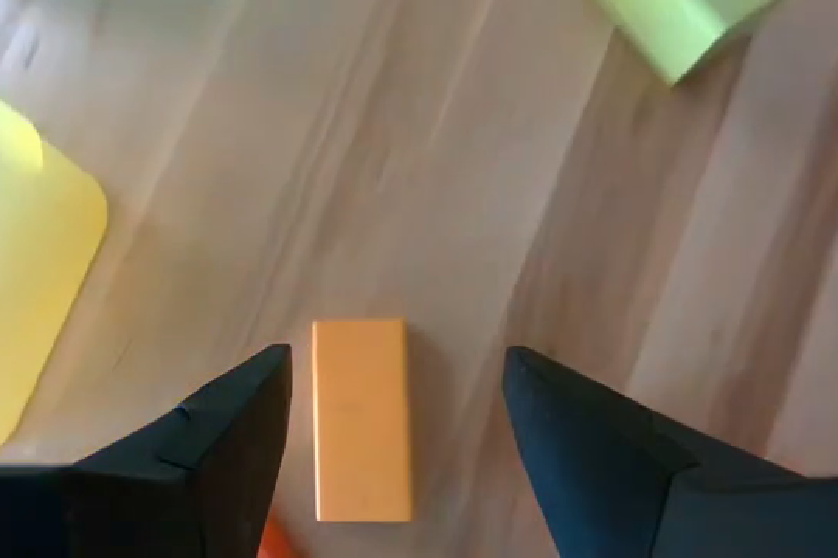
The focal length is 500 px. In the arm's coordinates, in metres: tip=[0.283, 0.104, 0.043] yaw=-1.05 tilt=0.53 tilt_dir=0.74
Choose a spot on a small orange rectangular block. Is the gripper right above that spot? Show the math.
Small orange rectangular block: at (360, 347)
Where the gripper would land: (413, 370)
Error right in the image ≈ -0.015 m
Error up in the image ≈ 0.006 m
Image right, in the arm's axes = (cos(yaw), sin(yaw)) = (cos(-1.05), sin(-1.05)) = (0.498, -0.867)
Image up, in the arm's axes = (-sin(yaw), cos(yaw)) = (0.867, 0.498)
Move = error right × image right + error up × image up = -0.015 × (0.498, -0.867) + 0.006 × (0.867, 0.498) = (-0.002, 0.016) m
Goal = tip + move = (0.283, 0.104) + (-0.002, 0.016) = (0.281, 0.120) m
Length of the move = √((-0.002)² + 0.016²) = 0.016 m
Lined up (within 0.02 m)? 0.016 < 0.02, so yes
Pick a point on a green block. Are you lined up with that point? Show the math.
Green block: at (677, 30)
Where the gripper would land: (413, 370)
Error right in the image ≈ 0.083 m
Error up in the image ≈ 0.103 m
Image right, in the arm's axes = (cos(yaw), sin(yaw)) = (cos(-1.05), sin(-1.05)) = (0.498, -0.867)
Image up, in the arm's axes = (-sin(yaw), cos(yaw)) = (0.867, 0.498)
Move = error right × image right + error up × image up = 0.083 × (0.498, -0.867) + 0.103 × (0.867, 0.498) = (0.131, -0.021) m
Goal = tip + move = (0.283, 0.104) + (0.131, -0.021) = (0.414, 0.083) m
Length of the move = √(0.131² + (-0.021)²) = 0.133 m
Lined up (within 0.02 m)? 0.133 ≥ 0.02, so no
